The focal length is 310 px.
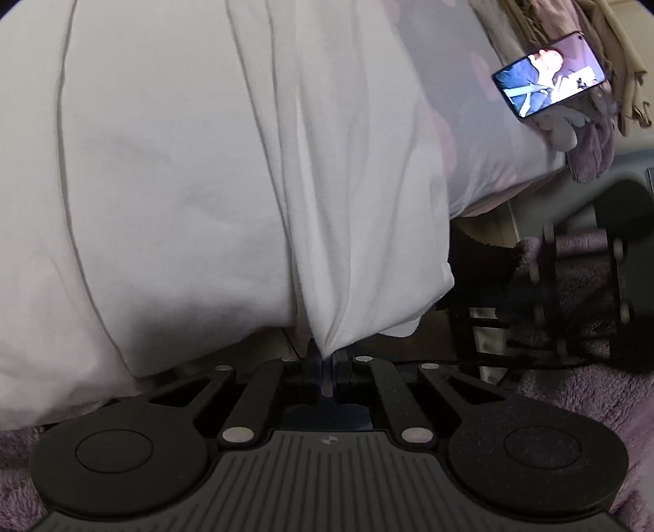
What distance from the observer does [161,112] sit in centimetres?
10.9

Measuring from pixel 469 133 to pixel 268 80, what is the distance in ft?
0.641

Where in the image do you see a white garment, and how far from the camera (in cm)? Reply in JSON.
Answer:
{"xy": [204, 172], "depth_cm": 12.1}

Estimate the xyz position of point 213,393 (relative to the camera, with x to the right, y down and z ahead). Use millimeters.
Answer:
(-32, 33, 76)

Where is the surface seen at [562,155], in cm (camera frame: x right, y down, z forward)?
(45.1, -23.2, 43.0)

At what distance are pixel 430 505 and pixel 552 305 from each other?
161 mm

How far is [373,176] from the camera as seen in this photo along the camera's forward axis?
0.137 m

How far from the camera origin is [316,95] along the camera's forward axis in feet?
0.410

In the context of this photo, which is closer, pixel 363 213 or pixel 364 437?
pixel 364 437

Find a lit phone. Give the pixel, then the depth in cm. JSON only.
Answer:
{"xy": [550, 74], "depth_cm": 24.6}

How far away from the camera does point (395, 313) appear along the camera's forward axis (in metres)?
0.144

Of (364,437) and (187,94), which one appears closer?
(364,437)

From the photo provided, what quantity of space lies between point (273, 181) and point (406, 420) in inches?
4.50

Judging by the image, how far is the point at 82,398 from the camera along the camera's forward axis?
0.095 meters

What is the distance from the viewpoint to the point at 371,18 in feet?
0.460

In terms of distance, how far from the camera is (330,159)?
4.95 inches

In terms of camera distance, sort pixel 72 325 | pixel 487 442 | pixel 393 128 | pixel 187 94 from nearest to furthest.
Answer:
pixel 487 442 → pixel 72 325 → pixel 187 94 → pixel 393 128

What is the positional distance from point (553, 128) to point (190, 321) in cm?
52.6

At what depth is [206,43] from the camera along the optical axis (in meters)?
0.118
